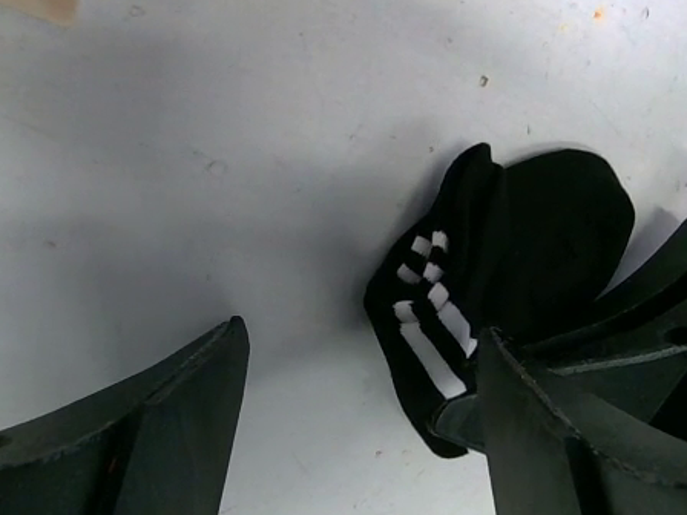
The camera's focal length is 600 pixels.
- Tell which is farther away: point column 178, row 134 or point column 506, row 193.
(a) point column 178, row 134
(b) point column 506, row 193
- (b) point column 506, row 193
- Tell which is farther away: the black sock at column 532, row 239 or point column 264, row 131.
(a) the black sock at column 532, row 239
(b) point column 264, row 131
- (a) the black sock at column 532, row 239
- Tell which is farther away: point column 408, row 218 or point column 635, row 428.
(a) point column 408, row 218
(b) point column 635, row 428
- (a) point column 408, row 218
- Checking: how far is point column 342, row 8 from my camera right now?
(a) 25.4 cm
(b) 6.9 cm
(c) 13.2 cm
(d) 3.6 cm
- (c) 13.2 cm
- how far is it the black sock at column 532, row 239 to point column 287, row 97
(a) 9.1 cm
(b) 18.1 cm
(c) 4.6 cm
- (a) 9.1 cm
